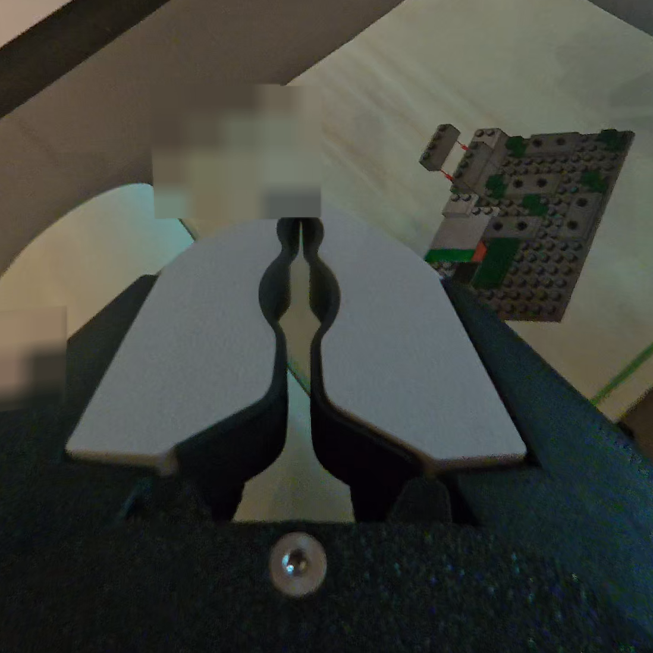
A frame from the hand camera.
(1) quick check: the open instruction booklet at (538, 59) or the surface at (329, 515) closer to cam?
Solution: The surface at (329, 515).
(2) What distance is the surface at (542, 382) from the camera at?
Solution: 7.9 cm.
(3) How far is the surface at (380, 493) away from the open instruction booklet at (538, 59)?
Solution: 19.4 cm.
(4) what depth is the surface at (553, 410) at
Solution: 7.5 cm.
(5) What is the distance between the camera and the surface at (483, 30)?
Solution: 19.3 cm.
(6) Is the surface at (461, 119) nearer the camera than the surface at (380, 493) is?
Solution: Nope.
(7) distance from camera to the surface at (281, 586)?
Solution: 5.5 cm.
